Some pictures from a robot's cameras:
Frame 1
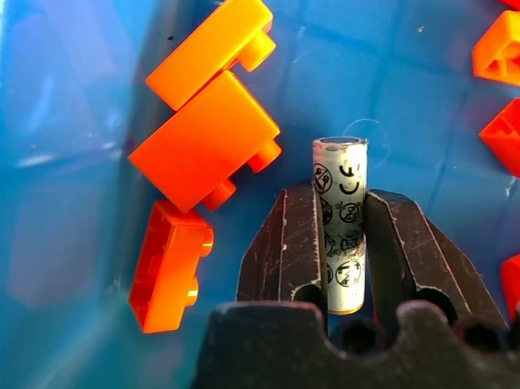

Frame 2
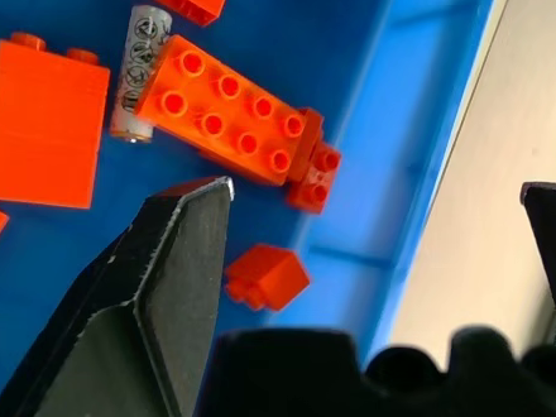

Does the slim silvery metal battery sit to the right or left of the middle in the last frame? Left
